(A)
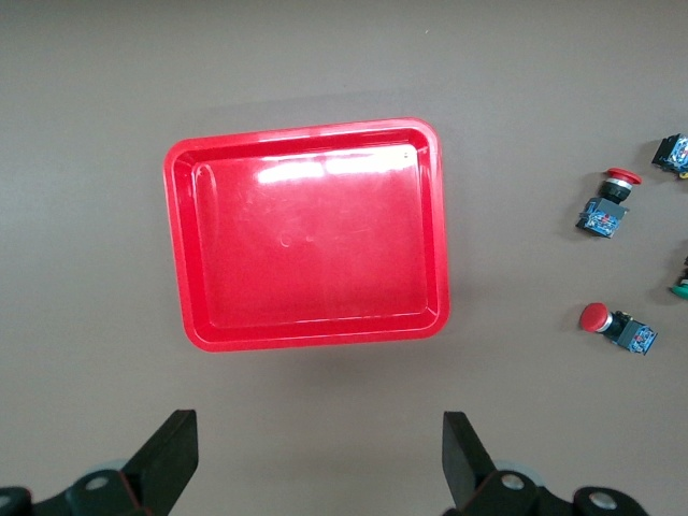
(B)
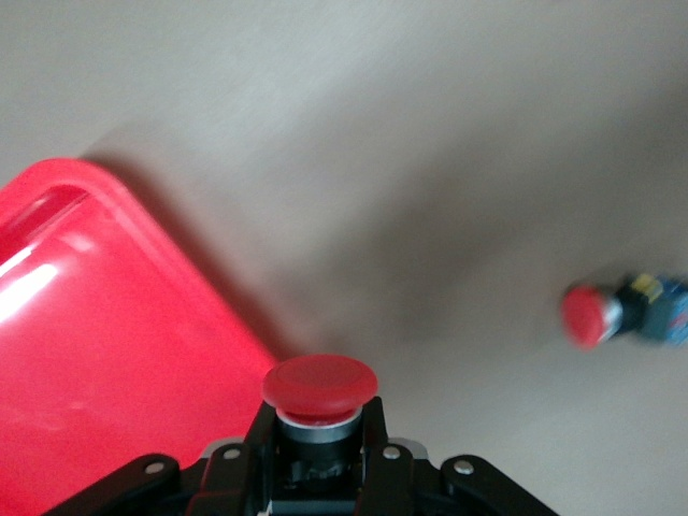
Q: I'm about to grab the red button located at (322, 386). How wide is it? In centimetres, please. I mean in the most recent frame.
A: approximately 3.6 centimeters
